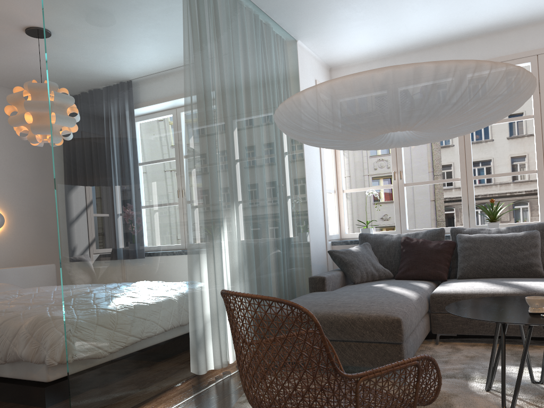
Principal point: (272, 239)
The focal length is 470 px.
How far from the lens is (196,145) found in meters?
2.95

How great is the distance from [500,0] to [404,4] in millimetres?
827

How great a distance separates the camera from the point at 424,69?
2.09m

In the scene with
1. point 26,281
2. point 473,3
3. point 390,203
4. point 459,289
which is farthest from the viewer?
point 390,203

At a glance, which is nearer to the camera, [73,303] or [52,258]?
[73,303]

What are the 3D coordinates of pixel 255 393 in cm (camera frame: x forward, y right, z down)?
(173, -6, 57)

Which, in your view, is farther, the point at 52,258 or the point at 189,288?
the point at 52,258

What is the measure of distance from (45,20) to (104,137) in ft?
1.75

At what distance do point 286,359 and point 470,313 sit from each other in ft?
3.85

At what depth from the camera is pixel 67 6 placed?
2110 millimetres

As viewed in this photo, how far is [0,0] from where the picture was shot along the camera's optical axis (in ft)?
11.4

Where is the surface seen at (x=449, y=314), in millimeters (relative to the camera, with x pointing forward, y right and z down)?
(3490, 1316, 556)

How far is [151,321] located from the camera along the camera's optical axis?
249 centimetres

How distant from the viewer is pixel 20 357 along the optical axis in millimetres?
2698

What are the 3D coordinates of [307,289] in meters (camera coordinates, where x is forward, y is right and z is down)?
(4.45, 0.33, 0.47)

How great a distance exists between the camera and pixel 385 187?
5.18m

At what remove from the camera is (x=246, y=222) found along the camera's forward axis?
3.46 m

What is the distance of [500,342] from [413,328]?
1.72 ft

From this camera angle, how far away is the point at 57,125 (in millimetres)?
2024

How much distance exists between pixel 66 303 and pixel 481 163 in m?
60.1

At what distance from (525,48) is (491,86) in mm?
2952

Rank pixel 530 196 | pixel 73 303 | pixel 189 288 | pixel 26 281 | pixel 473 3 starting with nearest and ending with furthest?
pixel 73 303, pixel 189 288, pixel 473 3, pixel 26 281, pixel 530 196

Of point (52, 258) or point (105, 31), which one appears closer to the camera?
point (105, 31)
